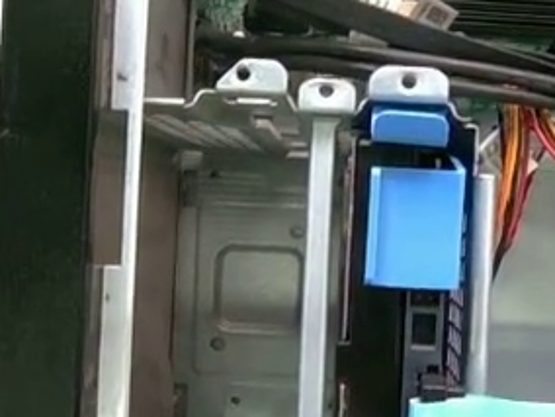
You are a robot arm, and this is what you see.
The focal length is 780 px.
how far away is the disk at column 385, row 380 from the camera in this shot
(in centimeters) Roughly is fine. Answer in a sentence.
The estimated depth of the disk at column 385, row 380 from the camera is 17 cm.
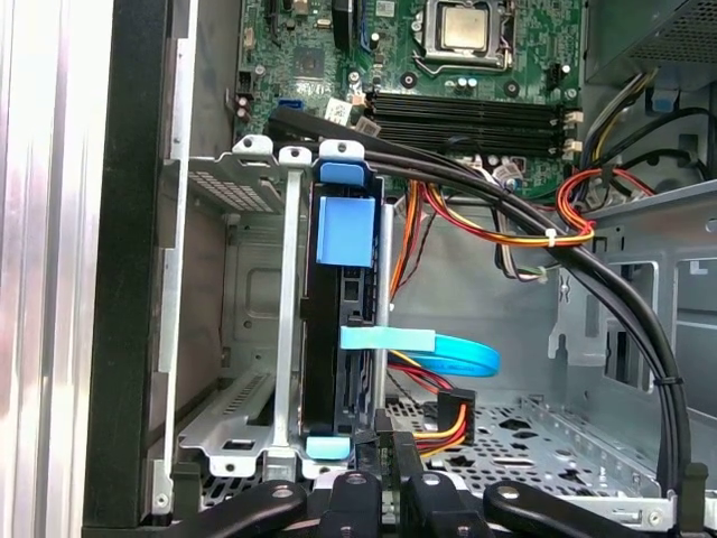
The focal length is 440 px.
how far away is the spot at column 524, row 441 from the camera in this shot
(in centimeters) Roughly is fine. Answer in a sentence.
The estimated depth of the spot at column 524, row 441 from the camera is 25 cm.
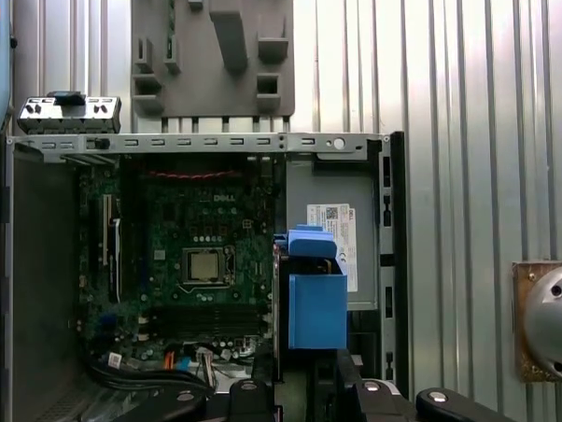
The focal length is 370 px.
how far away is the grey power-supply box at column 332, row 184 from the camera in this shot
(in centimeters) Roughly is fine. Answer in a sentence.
The estimated depth of the grey power-supply box at column 332, row 184 from the camera is 33 cm.
